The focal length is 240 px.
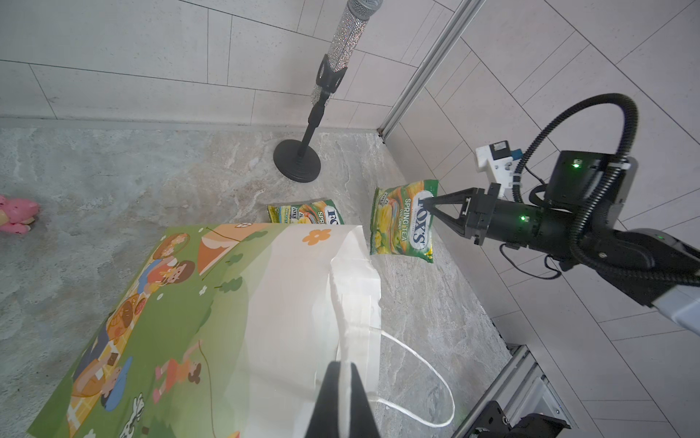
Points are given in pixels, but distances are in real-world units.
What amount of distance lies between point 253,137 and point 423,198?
0.387 m

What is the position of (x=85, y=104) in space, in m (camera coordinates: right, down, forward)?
(-0.428, -0.196, 0.409)

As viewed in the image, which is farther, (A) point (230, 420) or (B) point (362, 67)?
(B) point (362, 67)

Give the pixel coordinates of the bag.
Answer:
[296, 289]

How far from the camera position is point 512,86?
0.562 m

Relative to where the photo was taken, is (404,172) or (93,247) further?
(404,172)

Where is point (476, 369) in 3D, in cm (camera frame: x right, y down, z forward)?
(29.3, 28.5, 52.6)

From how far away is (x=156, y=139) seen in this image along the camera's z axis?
17.46 inches

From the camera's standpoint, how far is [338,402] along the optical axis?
70 millimetres

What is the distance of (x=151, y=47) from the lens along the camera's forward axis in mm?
390

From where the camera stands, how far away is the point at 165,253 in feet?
0.843

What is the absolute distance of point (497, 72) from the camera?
1.898ft

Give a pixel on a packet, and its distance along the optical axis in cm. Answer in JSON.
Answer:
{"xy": [401, 223], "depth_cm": 45.5}

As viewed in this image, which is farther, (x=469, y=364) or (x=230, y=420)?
(x=469, y=364)

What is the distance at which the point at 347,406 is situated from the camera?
0.069 meters

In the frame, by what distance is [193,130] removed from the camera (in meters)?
0.483

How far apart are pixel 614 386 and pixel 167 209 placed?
0.949m

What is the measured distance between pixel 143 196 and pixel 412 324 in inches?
21.04

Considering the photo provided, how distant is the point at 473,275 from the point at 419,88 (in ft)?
1.781
